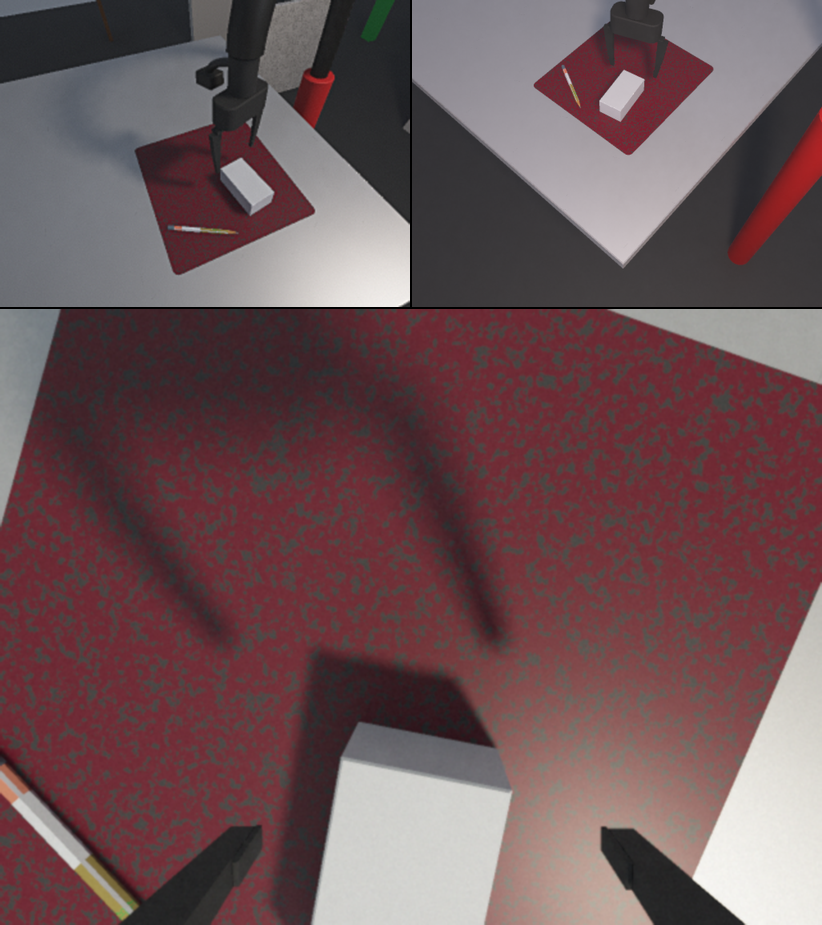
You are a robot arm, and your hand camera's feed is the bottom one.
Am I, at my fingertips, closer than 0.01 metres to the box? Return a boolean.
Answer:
false
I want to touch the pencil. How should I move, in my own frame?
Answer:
left 0.140 metres, down 0.033 metres, forward 0.057 metres
